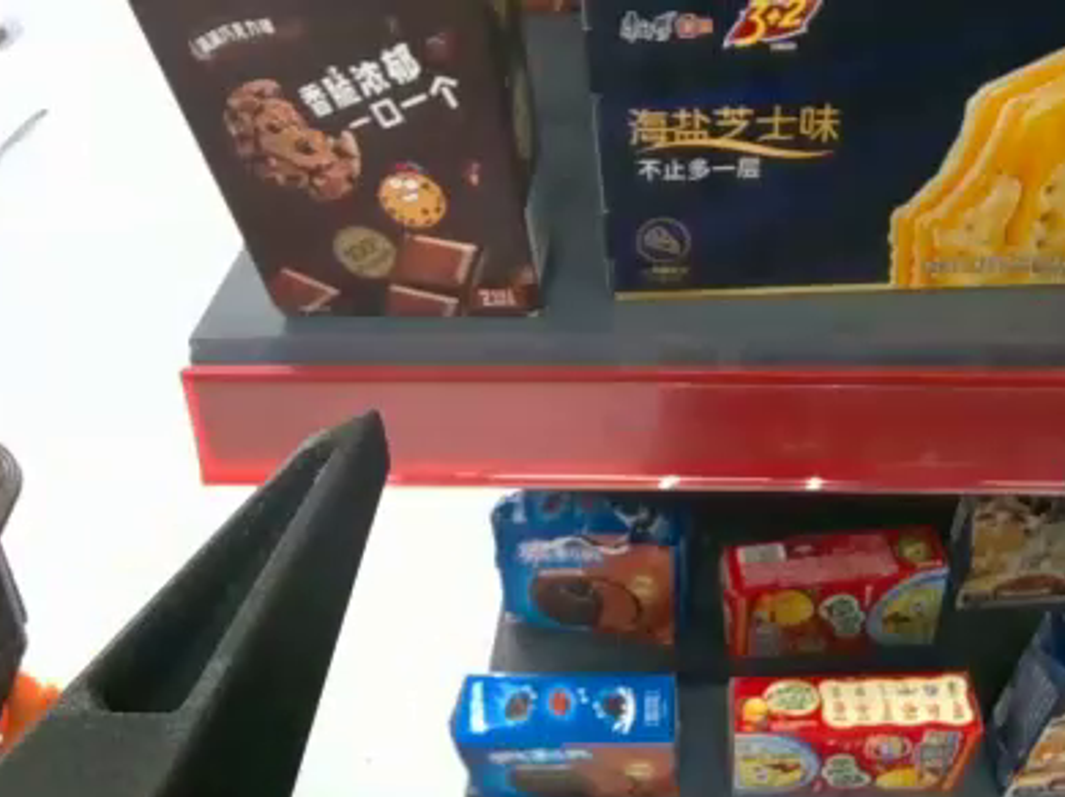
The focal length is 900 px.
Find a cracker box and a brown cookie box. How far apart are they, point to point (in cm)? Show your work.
Cracker box: pixel (861, 732), depth: about 52.4 cm
Brown cookie box: pixel (350, 96), depth: about 23.6 cm
Difference in the image plane: about 31.5 cm
Depth difference = 52.4 - 23.6 = 28.8 cm
Distance = sqrt(difference in the image plane^2 + depth difference^2) = sqrt(31.5^2 + 28.8^2) = 42.7 cm
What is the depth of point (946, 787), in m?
0.561
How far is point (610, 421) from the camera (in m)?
0.288
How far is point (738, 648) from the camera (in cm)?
62.7
